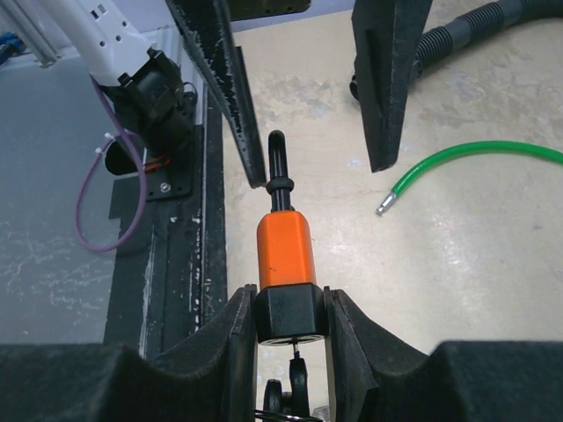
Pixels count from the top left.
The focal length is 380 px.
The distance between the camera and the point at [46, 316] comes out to forty-seven centimetres.
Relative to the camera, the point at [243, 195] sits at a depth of fifty-two centimetres.
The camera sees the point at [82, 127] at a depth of sixty-three centimetres.
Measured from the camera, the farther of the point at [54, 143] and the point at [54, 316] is the point at [54, 143].
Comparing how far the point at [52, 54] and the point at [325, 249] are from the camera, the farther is the point at [52, 54].
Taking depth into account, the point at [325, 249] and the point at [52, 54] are sixty-five centimetres apart.
